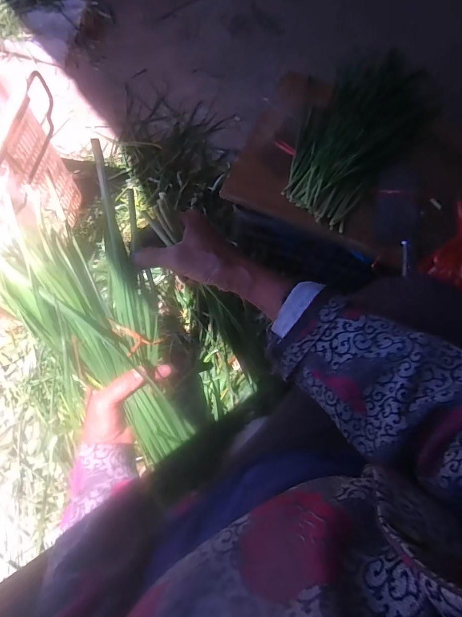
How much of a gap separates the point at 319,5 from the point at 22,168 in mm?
1263

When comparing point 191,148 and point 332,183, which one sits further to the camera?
point 191,148

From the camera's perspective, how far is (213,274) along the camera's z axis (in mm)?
365

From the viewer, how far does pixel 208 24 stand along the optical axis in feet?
4.185

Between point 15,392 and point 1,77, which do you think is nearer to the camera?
point 1,77

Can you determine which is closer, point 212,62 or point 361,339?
point 361,339

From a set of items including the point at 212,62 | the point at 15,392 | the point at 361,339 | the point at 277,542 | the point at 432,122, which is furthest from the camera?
the point at 212,62

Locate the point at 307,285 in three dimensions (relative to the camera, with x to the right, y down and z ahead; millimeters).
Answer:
(78, -23, 351)

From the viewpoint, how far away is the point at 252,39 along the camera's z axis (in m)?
1.260

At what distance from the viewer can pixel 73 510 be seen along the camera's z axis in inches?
14.87

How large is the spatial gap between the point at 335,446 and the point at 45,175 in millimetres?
826

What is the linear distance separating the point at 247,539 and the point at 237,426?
37.2 cm

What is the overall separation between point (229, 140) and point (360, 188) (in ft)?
1.914

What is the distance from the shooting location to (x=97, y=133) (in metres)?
1.121

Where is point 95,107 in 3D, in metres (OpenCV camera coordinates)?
(-0.448, -0.666, 1.151)

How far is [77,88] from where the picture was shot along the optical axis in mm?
1173

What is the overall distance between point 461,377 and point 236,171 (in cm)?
54.6

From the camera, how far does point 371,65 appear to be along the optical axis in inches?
31.05

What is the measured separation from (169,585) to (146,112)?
4.142 feet

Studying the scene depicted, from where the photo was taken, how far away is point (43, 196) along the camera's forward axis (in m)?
0.796

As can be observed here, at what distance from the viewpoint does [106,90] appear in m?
1.174

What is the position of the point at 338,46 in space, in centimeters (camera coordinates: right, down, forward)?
(36.8, -89.8, 119.0)

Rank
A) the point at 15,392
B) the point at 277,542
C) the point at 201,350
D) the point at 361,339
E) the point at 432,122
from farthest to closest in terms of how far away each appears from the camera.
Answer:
the point at 15,392
the point at 432,122
the point at 201,350
the point at 361,339
the point at 277,542
